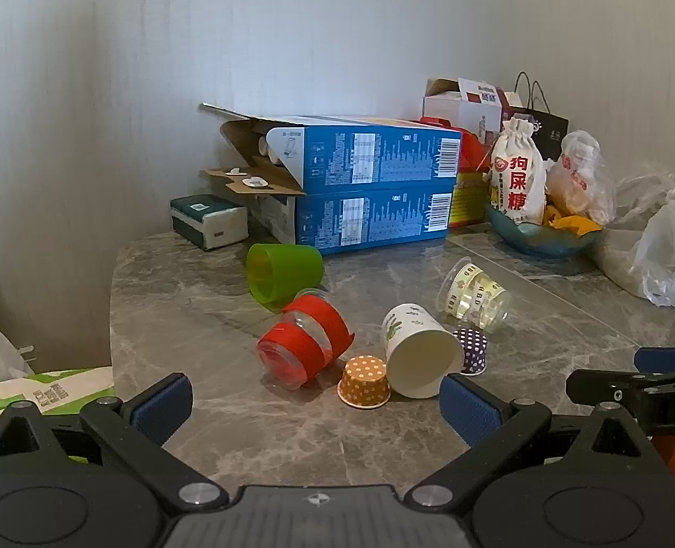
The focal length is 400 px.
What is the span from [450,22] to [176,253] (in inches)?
35.41

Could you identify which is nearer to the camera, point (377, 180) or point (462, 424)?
point (462, 424)

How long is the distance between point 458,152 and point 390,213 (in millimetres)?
182

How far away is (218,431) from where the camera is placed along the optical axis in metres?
0.300

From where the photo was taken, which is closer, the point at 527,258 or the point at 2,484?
the point at 2,484

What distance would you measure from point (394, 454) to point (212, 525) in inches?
10.63

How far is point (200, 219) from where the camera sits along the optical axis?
62.4 cm

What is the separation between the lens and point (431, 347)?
331 millimetres

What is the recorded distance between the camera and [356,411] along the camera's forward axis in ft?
1.091

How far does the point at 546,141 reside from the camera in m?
0.959

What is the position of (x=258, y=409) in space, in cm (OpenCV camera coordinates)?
(-6.9, 12.0, 32.8)

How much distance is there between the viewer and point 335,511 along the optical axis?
5.5cm

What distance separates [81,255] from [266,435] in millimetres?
590

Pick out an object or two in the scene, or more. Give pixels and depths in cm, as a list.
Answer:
- green cup (284, 274): 47.4 cm
- orange dotted cup (365, 381): 32.9 cm
- white paper cup (418, 356): 33.3 cm
- tissue pack (209, 221): 62.3 cm
- purple dotted cup (472, 349): 37.2 cm
- grey marble table (220, 441): 29.1 cm

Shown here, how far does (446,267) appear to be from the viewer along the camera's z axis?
0.618 m

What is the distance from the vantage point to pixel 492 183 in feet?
2.263

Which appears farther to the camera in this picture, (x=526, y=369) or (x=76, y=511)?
(x=526, y=369)

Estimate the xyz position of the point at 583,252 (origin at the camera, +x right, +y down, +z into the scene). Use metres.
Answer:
(0.502, -0.047, 0.691)
